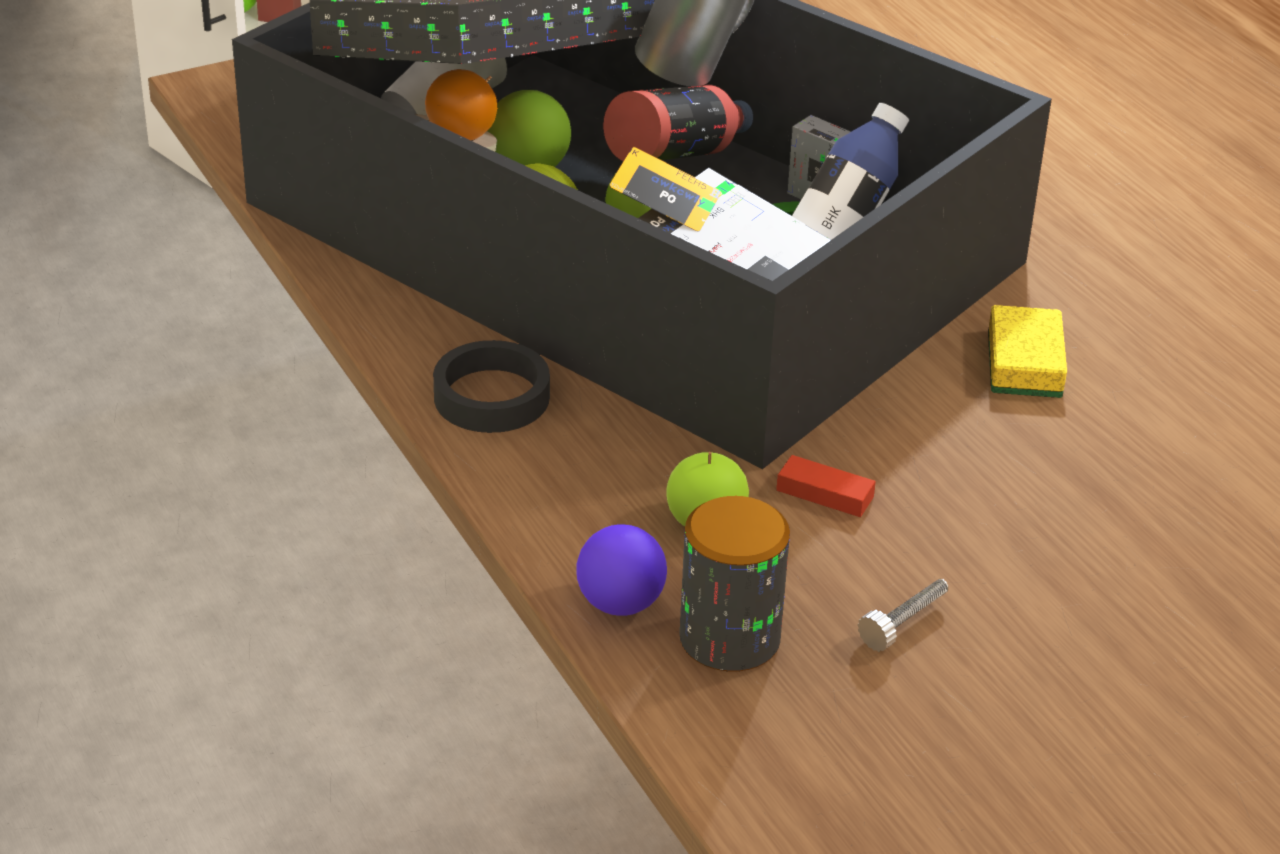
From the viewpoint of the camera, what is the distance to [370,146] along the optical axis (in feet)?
6.480

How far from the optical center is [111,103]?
3.706m

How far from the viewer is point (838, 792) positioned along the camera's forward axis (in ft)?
5.137

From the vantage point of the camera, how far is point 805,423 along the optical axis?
1870 mm

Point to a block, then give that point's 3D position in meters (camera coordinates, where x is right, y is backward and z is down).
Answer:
[826, 486], at (0.146, -1.800, 0.047)

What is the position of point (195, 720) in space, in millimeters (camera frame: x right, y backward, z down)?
(-506, -2614, 334)

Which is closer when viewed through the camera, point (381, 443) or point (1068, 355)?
point (1068, 355)

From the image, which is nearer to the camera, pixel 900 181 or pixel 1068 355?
pixel 1068 355

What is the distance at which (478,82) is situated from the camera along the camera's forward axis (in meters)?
2.028

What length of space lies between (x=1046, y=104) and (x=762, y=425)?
0.411 m

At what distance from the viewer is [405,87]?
2.150 metres

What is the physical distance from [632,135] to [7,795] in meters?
1.069

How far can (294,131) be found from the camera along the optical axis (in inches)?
80.15

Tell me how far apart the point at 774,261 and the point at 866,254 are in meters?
0.113

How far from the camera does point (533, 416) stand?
1.880 metres

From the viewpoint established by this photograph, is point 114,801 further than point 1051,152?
Yes

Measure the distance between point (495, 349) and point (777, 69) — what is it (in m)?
0.437

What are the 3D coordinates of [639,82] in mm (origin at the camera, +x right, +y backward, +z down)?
(-1, -2287, -343)
